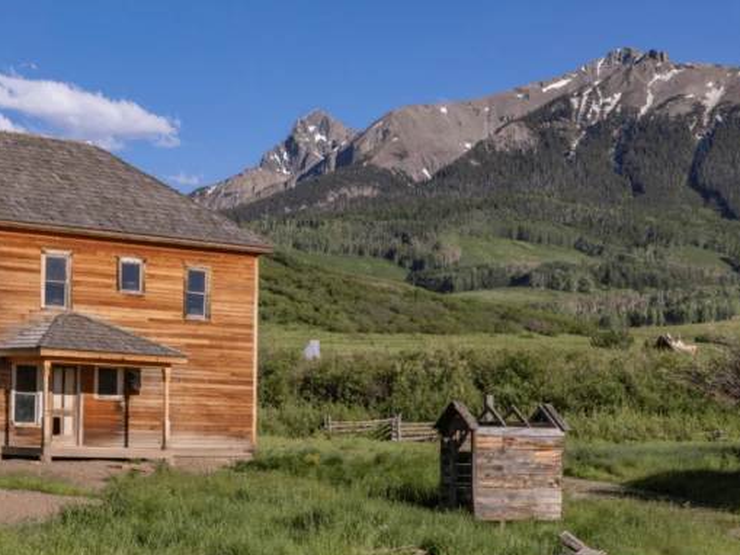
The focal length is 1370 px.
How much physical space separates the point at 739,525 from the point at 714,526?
88 cm

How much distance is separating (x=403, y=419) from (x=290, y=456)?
15.2m

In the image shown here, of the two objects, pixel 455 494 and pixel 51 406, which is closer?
pixel 455 494

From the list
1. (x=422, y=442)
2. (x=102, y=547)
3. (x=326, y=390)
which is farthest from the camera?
(x=326, y=390)

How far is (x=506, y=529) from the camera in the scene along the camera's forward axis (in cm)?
2179

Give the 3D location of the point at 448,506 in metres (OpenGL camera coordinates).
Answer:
(1.33, -3.87, -23.23)

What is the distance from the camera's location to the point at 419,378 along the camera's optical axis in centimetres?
4797

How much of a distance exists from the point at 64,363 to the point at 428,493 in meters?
9.67

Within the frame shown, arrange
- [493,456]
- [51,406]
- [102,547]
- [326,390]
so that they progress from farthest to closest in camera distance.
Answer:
1. [326,390]
2. [51,406]
3. [493,456]
4. [102,547]

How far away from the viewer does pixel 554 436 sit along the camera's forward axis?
23.5m

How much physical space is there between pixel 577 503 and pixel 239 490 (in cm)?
633

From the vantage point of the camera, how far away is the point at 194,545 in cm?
1703

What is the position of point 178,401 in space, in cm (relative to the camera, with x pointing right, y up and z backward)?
(-462, -300, -3290)

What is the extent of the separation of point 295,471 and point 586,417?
17.5 meters

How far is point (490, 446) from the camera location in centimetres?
2310

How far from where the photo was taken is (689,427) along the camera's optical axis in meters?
43.4

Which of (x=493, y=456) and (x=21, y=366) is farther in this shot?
(x=21, y=366)

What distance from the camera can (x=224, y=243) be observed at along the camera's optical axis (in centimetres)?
3356

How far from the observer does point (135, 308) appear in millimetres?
32357

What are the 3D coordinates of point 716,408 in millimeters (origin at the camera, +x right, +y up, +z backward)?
(11353, -4318, -45348)

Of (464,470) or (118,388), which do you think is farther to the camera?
(118,388)

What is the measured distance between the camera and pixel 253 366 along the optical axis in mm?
34226

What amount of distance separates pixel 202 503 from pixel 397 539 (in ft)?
12.4
